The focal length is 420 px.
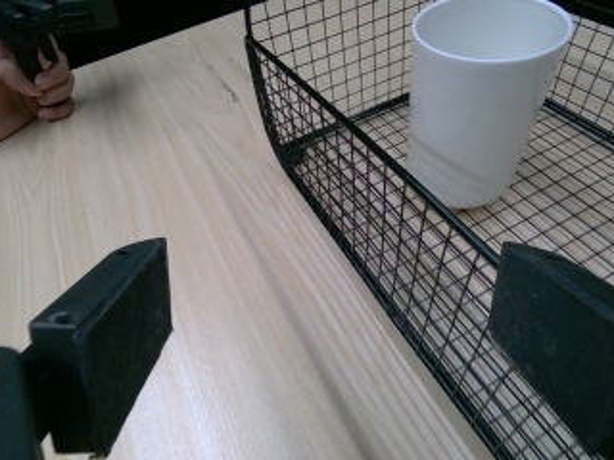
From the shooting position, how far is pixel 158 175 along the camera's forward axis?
0.339 metres

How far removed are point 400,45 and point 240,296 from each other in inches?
11.10

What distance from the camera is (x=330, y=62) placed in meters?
0.421

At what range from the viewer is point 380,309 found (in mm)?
240

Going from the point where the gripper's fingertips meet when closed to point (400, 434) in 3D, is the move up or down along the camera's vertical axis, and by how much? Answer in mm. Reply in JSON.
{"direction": "down", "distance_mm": 89}

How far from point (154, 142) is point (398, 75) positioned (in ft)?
0.754

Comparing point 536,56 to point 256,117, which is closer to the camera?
point 536,56

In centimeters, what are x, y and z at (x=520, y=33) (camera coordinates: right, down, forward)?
(11.5, -10.6, 22.8)

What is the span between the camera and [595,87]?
1.111ft

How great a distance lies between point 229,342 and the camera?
236 millimetres

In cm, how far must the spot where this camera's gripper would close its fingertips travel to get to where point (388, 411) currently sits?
12.8

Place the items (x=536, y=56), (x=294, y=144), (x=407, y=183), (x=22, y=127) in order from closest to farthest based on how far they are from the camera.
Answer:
(x=407, y=183)
(x=536, y=56)
(x=294, y=144)
(x=22, y=127)

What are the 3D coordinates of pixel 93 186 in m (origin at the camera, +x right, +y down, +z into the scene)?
(-0.179, -0.036, 0.340)

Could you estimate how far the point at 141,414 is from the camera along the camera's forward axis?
0.705 feet

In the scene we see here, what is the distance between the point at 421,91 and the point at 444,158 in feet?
0.131

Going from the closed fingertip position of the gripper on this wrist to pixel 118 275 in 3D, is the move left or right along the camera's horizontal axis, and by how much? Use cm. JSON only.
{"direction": "left", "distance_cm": 3.9}

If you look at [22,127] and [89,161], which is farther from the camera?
[22,127]

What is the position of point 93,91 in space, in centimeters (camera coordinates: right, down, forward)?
(-23.5, -15.3, 44.5)

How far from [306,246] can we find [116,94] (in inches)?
11.78

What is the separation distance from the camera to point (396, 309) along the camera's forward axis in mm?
229

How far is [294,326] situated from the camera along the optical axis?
0.238m

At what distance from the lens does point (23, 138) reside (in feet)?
1.311

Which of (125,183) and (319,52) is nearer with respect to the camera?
(125,183)

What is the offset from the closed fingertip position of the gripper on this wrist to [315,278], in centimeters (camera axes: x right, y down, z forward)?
(0.1, 2.4, 14.5)

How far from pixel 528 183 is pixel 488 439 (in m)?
0.173

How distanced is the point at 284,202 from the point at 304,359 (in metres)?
0.119

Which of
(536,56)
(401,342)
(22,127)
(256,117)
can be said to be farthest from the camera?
(22,127)
